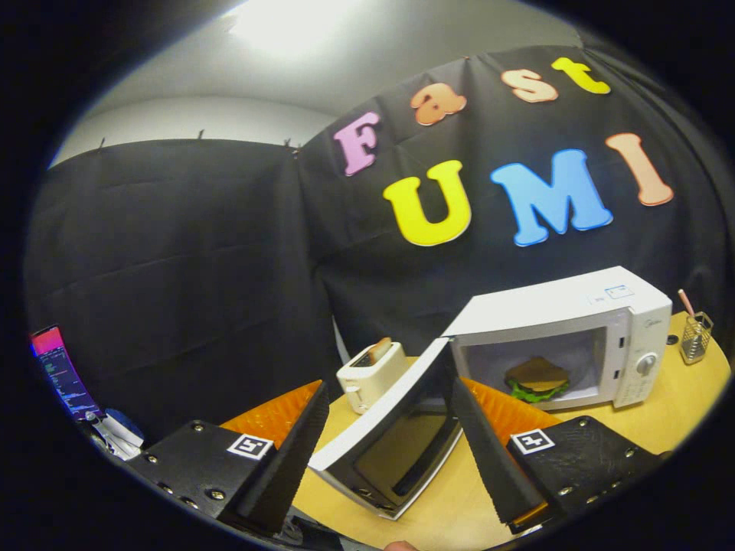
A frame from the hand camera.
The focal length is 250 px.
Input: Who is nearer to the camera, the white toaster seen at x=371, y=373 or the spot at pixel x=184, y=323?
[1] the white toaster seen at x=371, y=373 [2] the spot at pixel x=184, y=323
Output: [1] the white toaster seen at x=371, y=373
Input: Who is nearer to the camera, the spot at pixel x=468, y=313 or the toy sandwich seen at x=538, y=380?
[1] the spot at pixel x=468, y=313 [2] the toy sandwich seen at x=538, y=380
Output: [2] the toy sandwich seen at x=538, y=380
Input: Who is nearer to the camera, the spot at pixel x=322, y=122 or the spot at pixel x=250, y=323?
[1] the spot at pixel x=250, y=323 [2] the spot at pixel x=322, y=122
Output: [1] the spot at pixel x=250, y=323
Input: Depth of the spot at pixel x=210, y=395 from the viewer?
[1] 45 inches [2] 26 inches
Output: [2] 26 inches
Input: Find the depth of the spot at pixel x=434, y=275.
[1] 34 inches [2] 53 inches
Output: [1] 34 inches
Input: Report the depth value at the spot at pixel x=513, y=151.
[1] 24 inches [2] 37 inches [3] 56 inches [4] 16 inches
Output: [1] 24 inches
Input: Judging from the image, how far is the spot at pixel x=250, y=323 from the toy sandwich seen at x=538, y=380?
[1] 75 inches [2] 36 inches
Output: [2] 36 inches
